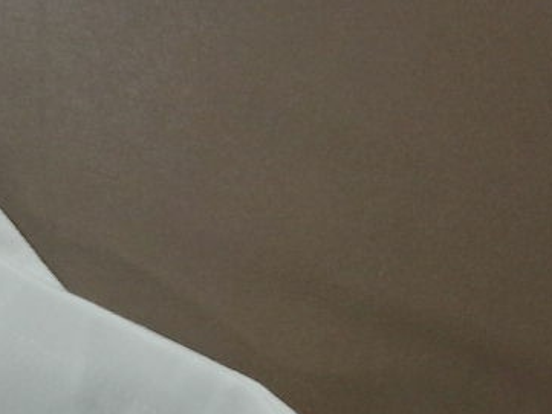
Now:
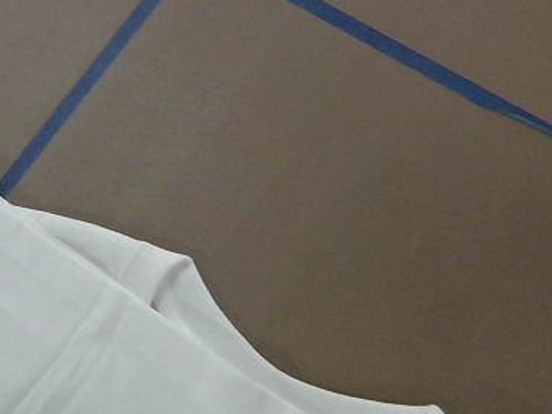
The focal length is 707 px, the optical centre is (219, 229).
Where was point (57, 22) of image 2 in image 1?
out of view
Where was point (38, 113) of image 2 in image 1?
out of view
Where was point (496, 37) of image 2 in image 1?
out of view
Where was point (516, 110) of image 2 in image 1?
out of view
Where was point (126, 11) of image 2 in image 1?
out of view
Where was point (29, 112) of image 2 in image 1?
out of view
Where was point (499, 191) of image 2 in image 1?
out of view
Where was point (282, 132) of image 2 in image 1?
out of view
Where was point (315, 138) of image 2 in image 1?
out of view
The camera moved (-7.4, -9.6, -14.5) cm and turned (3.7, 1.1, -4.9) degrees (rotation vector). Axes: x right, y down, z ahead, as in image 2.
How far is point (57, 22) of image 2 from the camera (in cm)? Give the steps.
Match in image 1: out of view, so can't triangulate
Depth: about 42.7 cm
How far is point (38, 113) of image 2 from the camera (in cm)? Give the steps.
Match in image 1: out of view, so can't triangulate
Depth: about 41.2 cm
